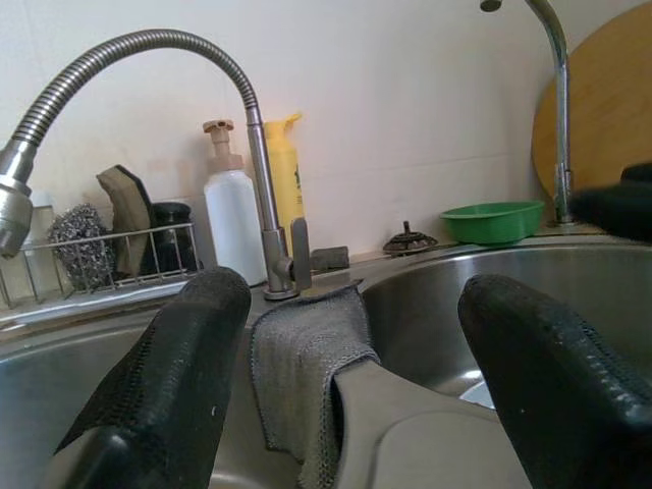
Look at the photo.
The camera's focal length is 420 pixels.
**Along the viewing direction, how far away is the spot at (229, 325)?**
About 8.7 cm.

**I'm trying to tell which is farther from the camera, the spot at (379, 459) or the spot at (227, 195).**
The spot at (227, 195) is further.

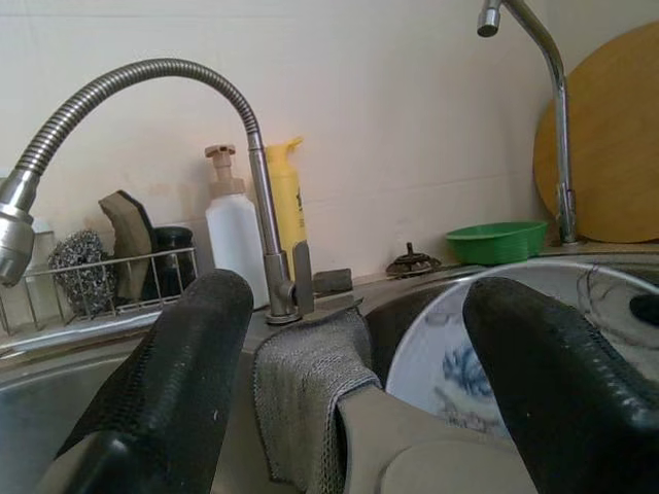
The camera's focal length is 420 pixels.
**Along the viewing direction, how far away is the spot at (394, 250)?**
About 62.3 cm.

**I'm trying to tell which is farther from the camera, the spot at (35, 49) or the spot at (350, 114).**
The spot at (350, 114) is further.

